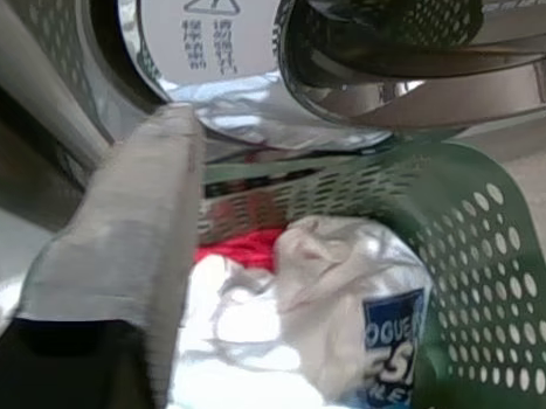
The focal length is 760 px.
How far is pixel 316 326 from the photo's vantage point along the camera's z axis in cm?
71.3

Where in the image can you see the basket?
[506,331]

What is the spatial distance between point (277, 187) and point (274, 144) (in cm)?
14.3

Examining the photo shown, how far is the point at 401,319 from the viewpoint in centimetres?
75.3

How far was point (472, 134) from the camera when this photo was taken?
57.6 centimetres

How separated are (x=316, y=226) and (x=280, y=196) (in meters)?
0.106

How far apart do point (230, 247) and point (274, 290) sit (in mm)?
66

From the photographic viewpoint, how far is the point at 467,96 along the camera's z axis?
1.602 feet

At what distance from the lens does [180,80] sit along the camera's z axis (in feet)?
1.231

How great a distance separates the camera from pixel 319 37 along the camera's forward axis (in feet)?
1.244

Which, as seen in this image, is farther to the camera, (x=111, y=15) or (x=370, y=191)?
(x=370, y=191)

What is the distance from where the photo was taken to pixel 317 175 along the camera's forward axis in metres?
0.634

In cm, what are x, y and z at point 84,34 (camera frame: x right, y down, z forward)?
(-7.7, -7.1, 31.7)

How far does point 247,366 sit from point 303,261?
112 mm

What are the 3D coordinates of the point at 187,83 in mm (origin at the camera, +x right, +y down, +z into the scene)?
(-42, -61, 380)

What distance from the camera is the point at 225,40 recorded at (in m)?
0.348
